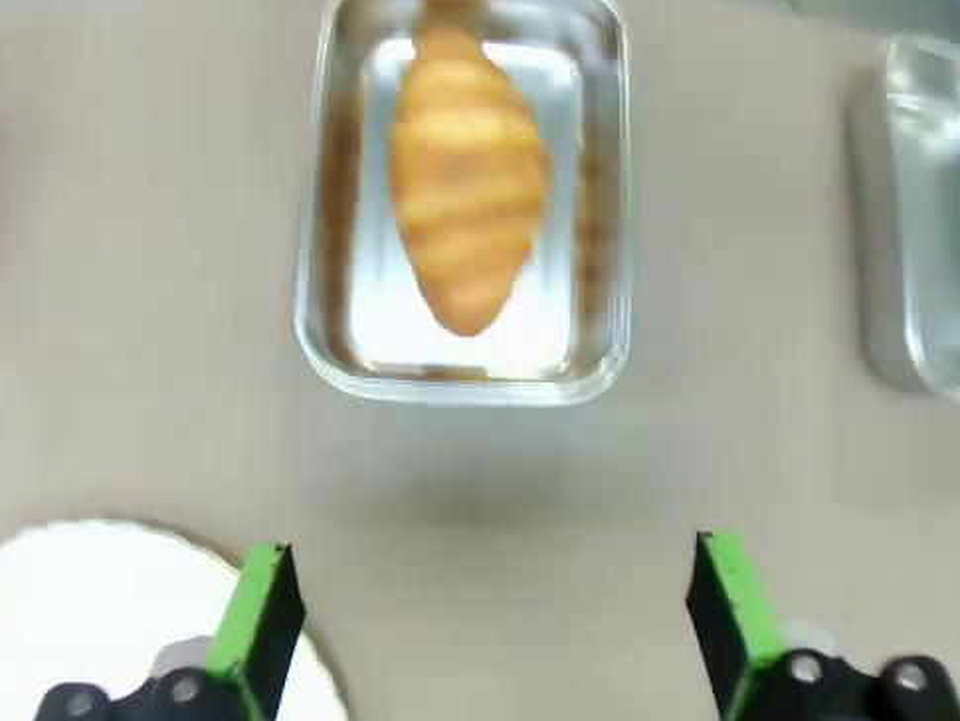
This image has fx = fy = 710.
will need to grip the croissant @ (464, 203), how wide is it
Answer: About 6.5 cm
Could you estimate how far the croissant @ (464, 203) is from the camera?
Answer: About 27.9 cm
